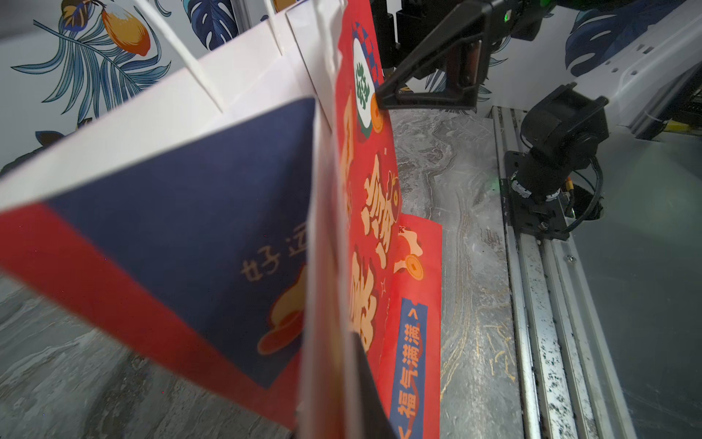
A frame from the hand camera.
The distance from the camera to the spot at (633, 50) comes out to 27.3 cm.
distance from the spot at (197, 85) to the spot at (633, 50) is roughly 43.6 cm
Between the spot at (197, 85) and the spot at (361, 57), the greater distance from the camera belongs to the spot at (361, 57).
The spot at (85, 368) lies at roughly 26.0 cm from the camera.
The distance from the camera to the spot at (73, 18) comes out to 41.7 cm.
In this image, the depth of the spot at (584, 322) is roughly 28.5 cm.
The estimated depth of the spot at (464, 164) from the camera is 48.3 cm.
